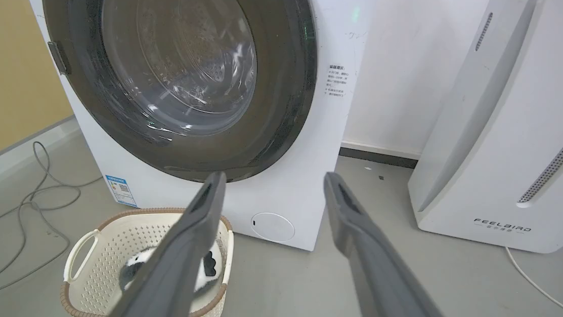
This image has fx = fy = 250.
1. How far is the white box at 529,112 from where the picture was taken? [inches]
About 19.1 inches from the camera.
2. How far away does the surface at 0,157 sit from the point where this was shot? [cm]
Estimated at 84.6 centimeters.
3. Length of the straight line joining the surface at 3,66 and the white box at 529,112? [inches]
Just about 59.4 inches.
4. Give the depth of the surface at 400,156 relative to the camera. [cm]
Estimated at 99.5 centimeters.
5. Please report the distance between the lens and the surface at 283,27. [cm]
Maybe 33.3 centimeters.
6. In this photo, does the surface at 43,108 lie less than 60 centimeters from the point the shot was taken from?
no
